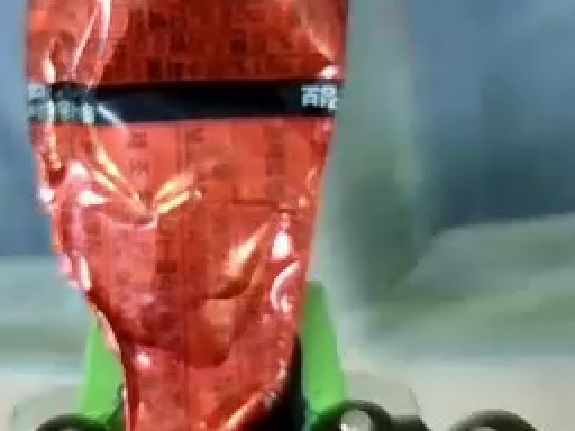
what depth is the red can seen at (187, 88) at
Somewhere near 10.7 cm.

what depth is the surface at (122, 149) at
Somewhere near 10.8 cm.

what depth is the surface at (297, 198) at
Somewhere near 11.3 cm.

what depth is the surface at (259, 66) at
Somewhere near 10.7 cm.

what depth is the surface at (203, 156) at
Somewhere near 10.9 cm.

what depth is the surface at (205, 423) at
Somewhere near 11.5 cm.

